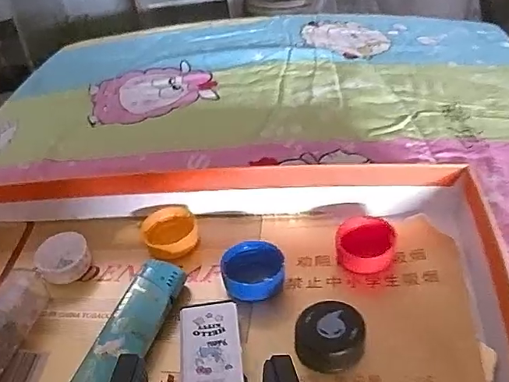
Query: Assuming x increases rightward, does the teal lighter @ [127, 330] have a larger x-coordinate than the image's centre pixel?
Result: no
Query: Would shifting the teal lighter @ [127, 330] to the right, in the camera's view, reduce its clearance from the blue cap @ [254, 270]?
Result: yes
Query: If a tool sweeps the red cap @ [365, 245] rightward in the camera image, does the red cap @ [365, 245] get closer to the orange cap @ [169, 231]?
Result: no
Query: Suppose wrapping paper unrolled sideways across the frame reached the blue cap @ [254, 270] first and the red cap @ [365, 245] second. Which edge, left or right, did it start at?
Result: left
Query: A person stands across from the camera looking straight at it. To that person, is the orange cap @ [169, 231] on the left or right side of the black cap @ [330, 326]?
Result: right
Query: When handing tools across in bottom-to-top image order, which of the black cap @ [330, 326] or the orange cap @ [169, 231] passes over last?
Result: the orange cap
